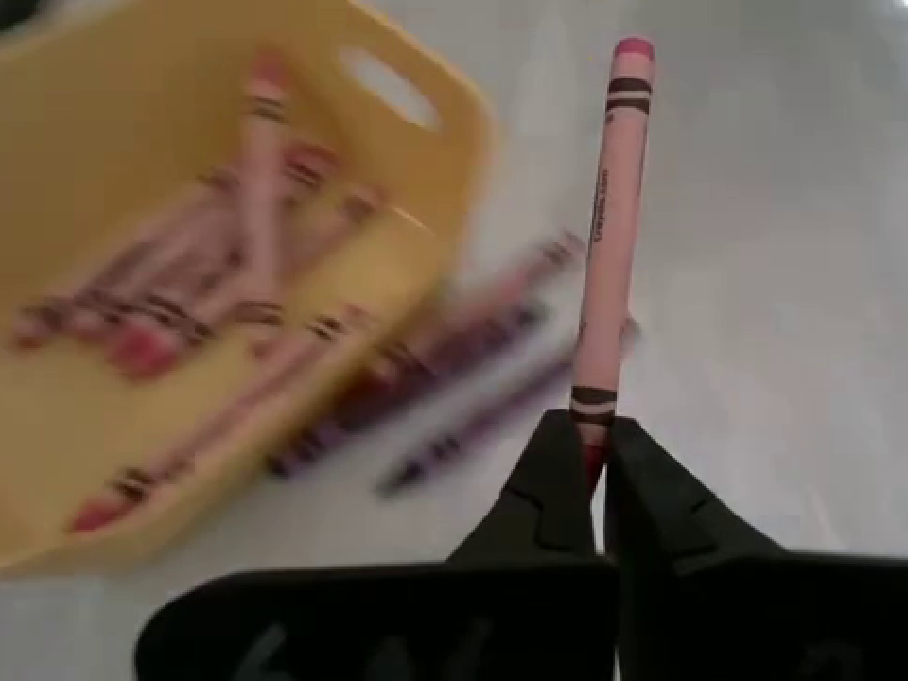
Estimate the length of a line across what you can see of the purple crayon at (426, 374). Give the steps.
Actual size: about 9.3 cm
Edges: (273, 473), (538, 304)
Size in the image = sqrt((538 - 273)^2 + (473 - 304)^2) = 314 px
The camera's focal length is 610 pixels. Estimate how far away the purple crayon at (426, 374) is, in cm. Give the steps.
Depth = focal length * actual size / size in the image = 610 * 9.3 / 314 = 18.1 cm
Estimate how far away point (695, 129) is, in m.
0.248
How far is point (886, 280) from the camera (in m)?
0.223
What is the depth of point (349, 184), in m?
0.204
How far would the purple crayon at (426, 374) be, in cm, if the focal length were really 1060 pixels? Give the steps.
Depth = focal length * actual size / size in the image = 1060 * 9.3 / 314 = 31.4 cm
